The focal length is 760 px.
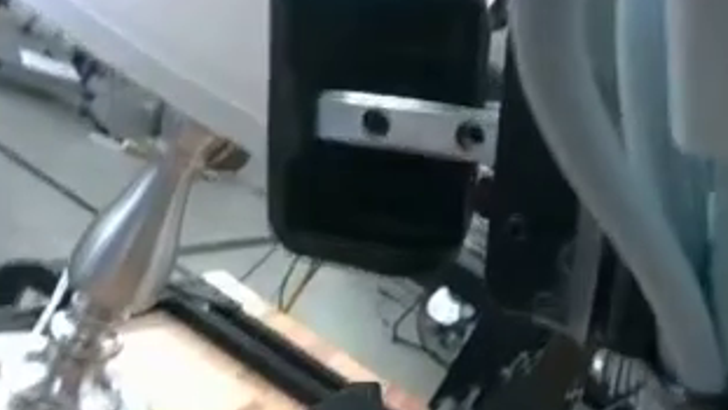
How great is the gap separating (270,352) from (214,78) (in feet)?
1.619

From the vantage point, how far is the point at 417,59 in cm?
14.5

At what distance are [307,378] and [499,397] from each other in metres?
0.225

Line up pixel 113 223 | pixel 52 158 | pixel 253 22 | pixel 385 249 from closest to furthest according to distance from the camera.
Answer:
pixel 385 249 → pixel 253 22 → pixel 113 223 → pixel 52 158

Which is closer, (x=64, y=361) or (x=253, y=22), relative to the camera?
(x=253, y=22)

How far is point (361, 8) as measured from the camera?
0.479 feet

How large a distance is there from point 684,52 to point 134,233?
0.480 m

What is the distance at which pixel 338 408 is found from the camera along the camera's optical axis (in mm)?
95

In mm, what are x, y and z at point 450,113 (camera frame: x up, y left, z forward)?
(16, -16, 139)

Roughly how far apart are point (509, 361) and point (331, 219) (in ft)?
1.933

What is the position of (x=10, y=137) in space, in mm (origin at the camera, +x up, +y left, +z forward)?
(279, 1505, 3669)

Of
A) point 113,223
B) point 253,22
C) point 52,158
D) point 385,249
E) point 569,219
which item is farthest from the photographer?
point 52,158

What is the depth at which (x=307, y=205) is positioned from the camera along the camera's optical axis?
0.152m

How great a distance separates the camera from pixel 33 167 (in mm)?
3499

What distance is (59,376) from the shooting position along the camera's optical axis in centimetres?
54.5

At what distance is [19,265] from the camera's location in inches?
28.01

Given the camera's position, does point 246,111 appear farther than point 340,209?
Yes

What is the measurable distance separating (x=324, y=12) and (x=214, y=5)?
0.269 meters

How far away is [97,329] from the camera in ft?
1.781

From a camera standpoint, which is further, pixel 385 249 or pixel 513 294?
pixel 385 249

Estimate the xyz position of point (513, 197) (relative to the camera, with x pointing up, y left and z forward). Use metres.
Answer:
(0.001, -0.024, 0.121)

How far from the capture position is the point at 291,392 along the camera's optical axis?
80.1 cm

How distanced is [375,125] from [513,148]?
0.110 ft
